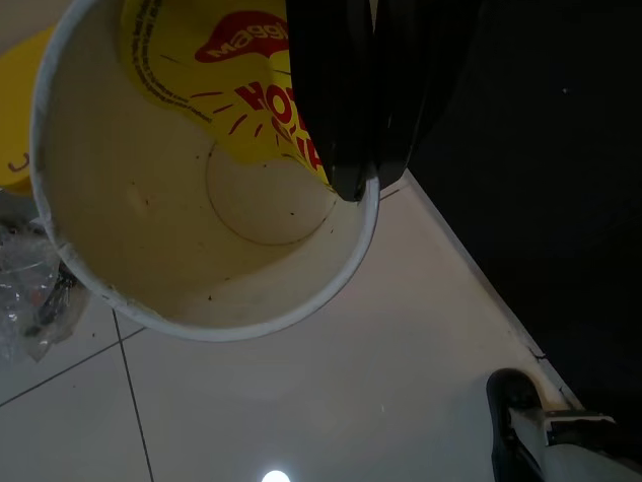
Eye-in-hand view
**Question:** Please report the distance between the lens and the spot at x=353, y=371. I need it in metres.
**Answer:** 0.589 m

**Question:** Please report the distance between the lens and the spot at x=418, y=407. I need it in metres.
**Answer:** 0.563 m

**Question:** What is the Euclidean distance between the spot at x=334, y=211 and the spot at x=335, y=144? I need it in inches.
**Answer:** 3.1 in

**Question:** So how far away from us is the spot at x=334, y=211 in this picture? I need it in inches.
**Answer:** 6.1 in

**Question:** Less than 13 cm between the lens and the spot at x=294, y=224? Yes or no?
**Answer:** no

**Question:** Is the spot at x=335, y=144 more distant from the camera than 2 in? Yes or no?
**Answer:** yes

